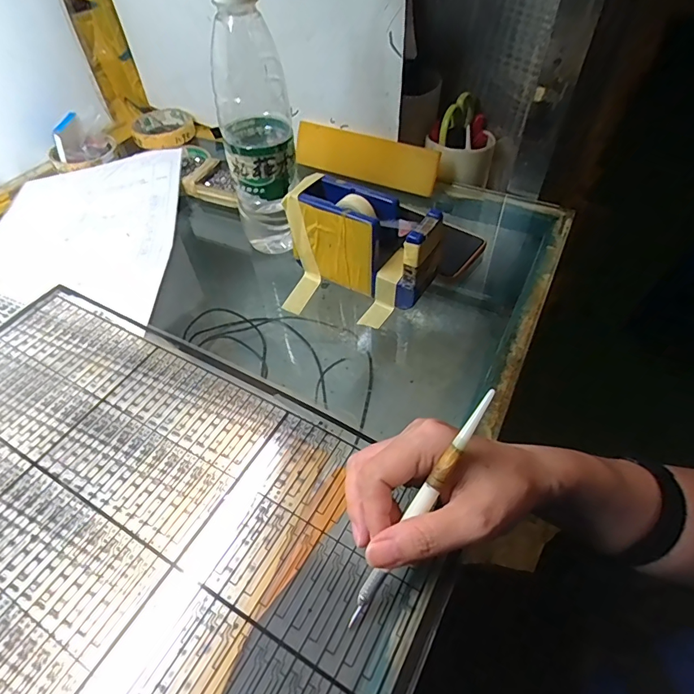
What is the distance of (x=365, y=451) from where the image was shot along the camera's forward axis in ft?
0.927

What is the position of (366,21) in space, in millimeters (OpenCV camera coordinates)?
(20, -330, 454)

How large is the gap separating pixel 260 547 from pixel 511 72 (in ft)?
1.868

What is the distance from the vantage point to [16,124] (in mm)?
569

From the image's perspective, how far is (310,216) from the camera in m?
0.391

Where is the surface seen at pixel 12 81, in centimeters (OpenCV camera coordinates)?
(-41.0, -32.6, 55.0)

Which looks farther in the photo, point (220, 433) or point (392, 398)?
point (392, 398)

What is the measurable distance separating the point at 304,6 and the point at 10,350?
0.454 metres

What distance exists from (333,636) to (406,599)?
4.6cm

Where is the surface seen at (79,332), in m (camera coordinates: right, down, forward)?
(-0.241, -0.013, 0.403)

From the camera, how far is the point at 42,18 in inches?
21.61

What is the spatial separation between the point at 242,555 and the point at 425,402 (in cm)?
32.3

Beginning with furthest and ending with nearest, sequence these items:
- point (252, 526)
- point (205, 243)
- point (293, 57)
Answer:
point (205, 243) → point (293, 57) → point (252, 526)

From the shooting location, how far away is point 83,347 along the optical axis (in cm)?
39.0

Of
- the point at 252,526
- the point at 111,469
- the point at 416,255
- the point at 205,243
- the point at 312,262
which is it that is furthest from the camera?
the point at 205,243

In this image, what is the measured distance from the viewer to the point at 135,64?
662 millimetres

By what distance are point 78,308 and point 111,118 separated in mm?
428

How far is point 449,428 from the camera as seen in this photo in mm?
251

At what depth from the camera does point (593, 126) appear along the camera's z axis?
2.295ft

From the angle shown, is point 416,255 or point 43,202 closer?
point 416,255

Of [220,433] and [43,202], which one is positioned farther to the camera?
[43,202]

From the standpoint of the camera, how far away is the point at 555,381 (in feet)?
5.112

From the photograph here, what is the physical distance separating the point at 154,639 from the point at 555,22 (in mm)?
625
